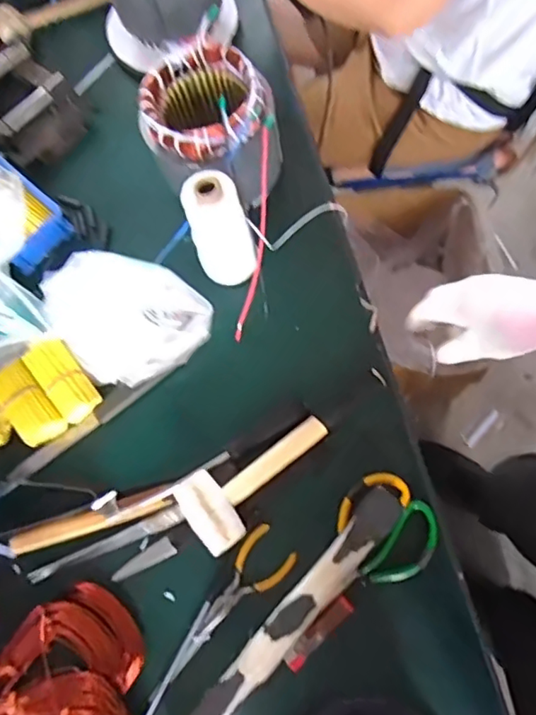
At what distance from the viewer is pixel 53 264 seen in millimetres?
774

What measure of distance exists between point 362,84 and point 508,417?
2.875 ft

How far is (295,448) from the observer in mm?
638

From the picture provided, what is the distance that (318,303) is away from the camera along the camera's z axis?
2.283 feet

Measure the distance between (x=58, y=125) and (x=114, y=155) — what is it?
10.2 cm

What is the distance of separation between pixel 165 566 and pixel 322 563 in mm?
178

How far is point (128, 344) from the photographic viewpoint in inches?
28.08

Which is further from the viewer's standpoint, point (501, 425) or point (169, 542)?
point (501, 425)

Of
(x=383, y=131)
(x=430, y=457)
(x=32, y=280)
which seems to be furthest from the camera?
(x=430, y=457)

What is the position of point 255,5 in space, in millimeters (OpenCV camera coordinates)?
(-20, -562, 862)

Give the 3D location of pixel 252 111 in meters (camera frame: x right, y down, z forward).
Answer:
(-0.018, -0.273, 0.608)

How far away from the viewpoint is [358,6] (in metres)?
0.608

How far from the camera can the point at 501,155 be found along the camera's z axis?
1.064 metres

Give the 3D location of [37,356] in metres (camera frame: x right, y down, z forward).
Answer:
(-0.276, -0.002, 0.692)

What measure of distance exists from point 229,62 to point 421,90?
1.393 ft

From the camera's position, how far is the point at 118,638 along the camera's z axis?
24.69 inches

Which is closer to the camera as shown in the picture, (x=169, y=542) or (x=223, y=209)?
(x=223, y=209)

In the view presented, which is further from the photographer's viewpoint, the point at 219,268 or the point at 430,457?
the point at 430,457

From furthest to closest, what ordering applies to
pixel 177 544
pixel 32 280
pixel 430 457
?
1. pixel 430 457
2. pixel 32 280
3. pixel 177 544

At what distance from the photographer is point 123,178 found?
89.5cm

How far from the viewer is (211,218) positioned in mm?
601

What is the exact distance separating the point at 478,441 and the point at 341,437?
863 mm

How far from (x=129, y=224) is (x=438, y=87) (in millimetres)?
562
